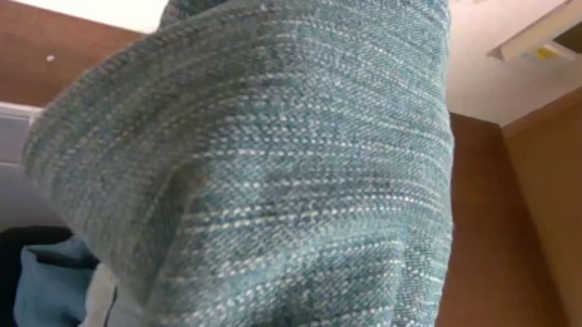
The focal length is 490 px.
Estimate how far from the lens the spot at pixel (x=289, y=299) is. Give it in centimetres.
I'd estimate 6.7 centimetres.

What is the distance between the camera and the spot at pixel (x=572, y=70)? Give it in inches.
Maybe 25.2 inches.

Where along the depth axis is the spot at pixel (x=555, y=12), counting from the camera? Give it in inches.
About 20.0 inches from the camera.

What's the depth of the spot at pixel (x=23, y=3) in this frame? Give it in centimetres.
Looks like 40.8 centimetres.

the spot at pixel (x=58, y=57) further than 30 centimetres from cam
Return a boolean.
true

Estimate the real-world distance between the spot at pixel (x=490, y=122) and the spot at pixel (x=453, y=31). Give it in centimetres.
30.1 centimetres or so.

